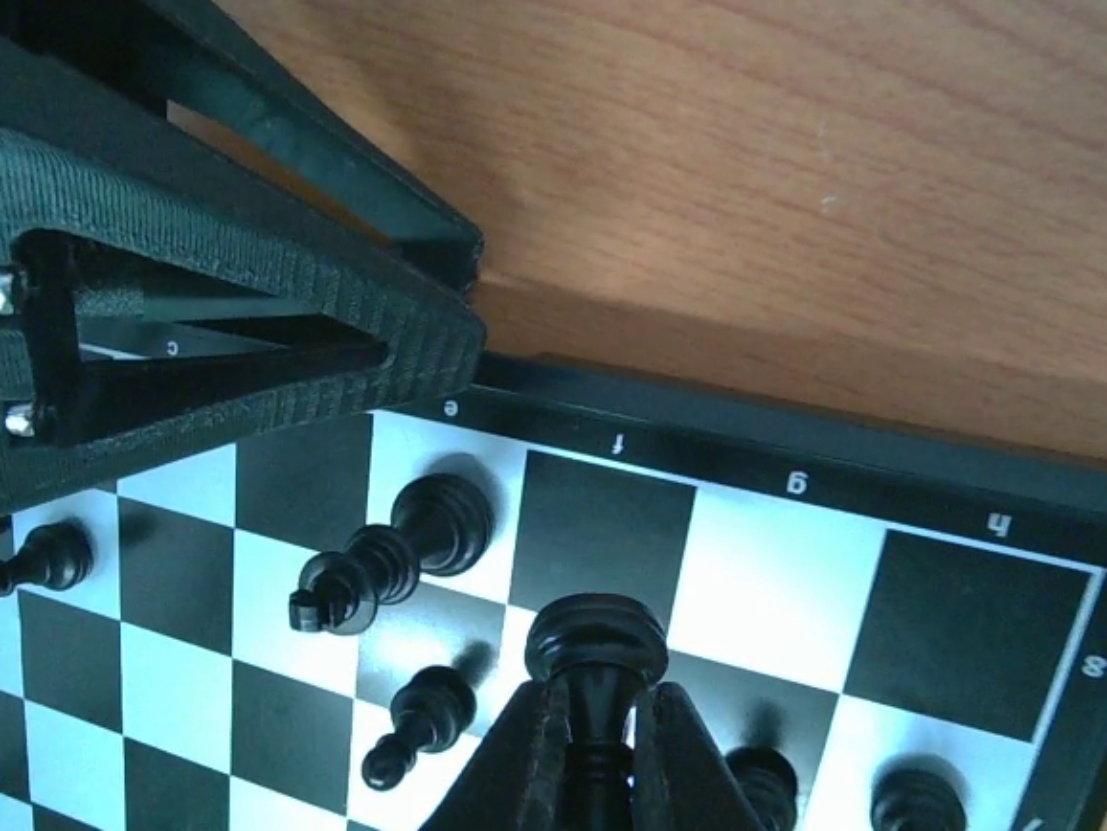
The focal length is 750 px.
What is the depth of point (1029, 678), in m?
0.122
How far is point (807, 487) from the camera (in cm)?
12.5
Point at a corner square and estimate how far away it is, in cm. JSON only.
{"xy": [971, 659], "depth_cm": 12.4}
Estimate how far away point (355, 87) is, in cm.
14.8
